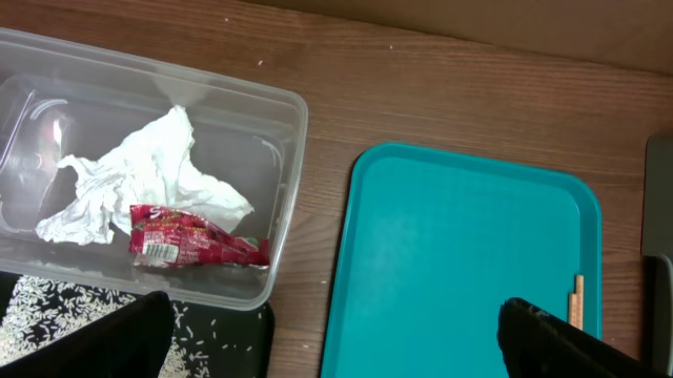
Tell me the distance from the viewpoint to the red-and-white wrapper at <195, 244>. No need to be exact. Approximately 33 centimetres.
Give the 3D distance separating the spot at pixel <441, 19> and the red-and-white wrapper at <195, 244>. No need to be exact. Approximately 38 centimetres.
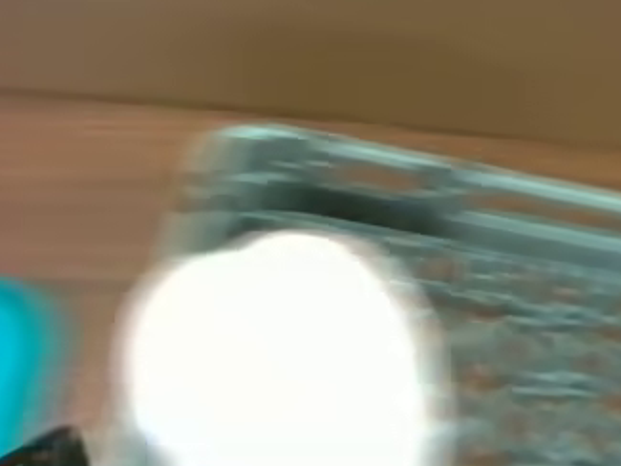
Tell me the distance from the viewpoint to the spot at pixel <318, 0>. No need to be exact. Approximately 42 centimetres.
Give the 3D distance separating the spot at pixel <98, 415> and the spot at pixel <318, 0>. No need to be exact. Approximately 30 centimetres.
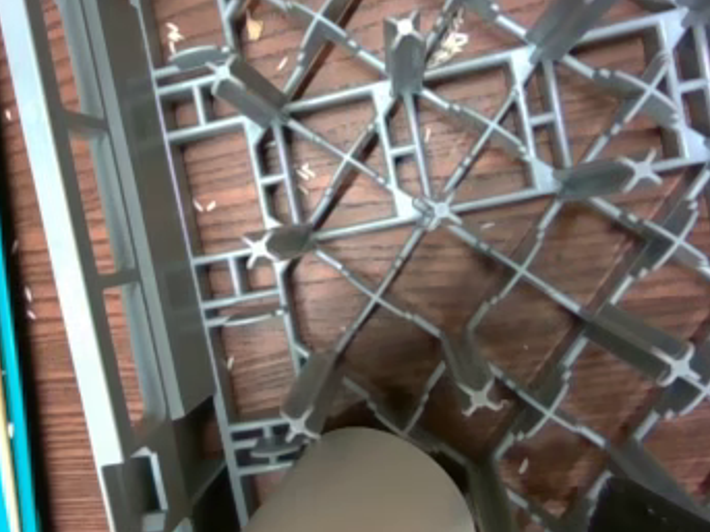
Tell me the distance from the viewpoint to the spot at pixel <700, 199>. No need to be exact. Approximately 26 centimetres.
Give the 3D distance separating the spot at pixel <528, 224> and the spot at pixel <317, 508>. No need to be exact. Approximately 13 centimetres.
